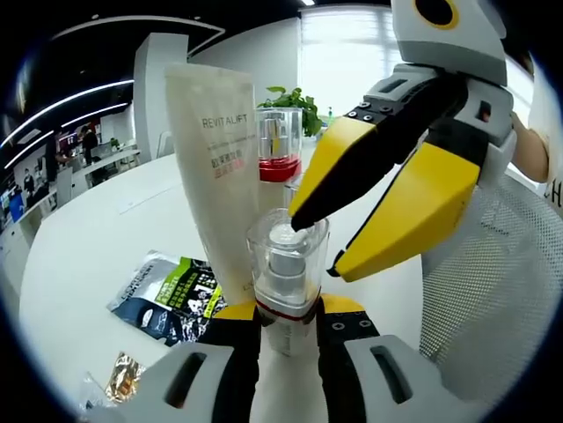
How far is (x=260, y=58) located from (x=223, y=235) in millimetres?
3102

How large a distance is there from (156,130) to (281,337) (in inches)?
113.99

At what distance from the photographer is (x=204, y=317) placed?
0.467 feet

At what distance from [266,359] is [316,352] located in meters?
0.04

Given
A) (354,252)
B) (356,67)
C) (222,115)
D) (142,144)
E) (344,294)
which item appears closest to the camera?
(354,252)

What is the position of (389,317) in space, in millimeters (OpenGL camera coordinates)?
(101, -104, -139)

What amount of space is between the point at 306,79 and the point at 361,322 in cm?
268.7

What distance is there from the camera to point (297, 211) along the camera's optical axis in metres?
0.06

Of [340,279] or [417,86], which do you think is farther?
[340,279]

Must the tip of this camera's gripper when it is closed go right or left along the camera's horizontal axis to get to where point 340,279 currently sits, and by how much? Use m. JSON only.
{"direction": "right", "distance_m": 0.064}

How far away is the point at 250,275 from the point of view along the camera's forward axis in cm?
11.0

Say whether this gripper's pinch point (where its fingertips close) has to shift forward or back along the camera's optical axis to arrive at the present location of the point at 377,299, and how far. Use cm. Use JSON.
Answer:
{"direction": "forward", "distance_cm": 3.7}

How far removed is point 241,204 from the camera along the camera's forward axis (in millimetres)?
94

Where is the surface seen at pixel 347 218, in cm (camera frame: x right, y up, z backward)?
(10.6, -1.2, -30.5)

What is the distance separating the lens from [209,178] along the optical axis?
0.237 ft

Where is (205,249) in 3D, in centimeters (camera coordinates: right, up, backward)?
(-4.4, -2.1, -9.3)

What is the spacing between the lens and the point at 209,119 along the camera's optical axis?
66mm

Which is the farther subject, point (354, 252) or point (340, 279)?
point (340, 279)

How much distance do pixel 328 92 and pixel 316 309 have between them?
2.54 meters

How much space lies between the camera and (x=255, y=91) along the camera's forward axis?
238.7 cm

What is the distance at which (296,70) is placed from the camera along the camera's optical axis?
2.02 m

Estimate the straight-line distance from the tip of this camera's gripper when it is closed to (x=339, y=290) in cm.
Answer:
8.6

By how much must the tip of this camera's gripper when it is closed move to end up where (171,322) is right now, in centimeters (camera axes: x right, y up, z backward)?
(-10.7, -5.6, -0.6)

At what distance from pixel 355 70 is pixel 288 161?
2501mm

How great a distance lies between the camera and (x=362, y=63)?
1.63 metres

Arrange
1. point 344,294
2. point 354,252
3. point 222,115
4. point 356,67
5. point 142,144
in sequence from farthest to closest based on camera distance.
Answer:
point 142,144, point 356,67, point 344,294, point 222,115, point 354,252
